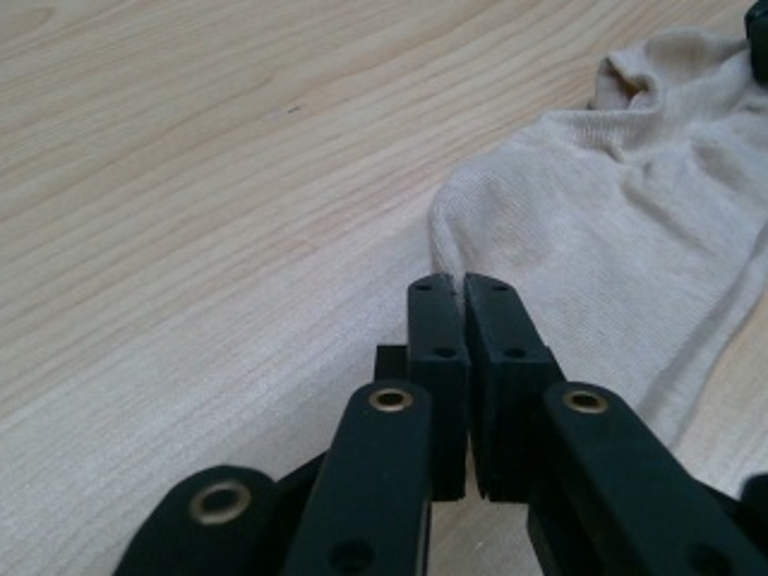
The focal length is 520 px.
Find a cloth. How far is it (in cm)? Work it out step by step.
Pixel: (615, 212)
Endpoints: (531, 126), (765, 281)
Apparent size = sqrt((765 - 531)^2 + (281 - 126)^2) = 281 px
Real size: about 9.4 cm
Distance from the camera = focal length * real size / apparent size = 520 * 9.4 / 281 = 17.4 cm
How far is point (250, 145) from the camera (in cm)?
19.0
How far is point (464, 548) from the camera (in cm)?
12.6
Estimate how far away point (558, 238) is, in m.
0.161
